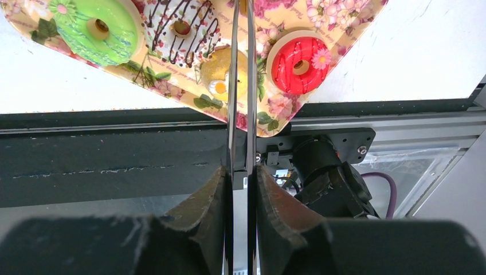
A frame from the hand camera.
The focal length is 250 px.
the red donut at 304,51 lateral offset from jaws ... 0.062m to the right
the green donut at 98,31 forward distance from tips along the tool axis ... 0.129m
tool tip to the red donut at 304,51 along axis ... 0.141m
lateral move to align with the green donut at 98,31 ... 0.126m to the left
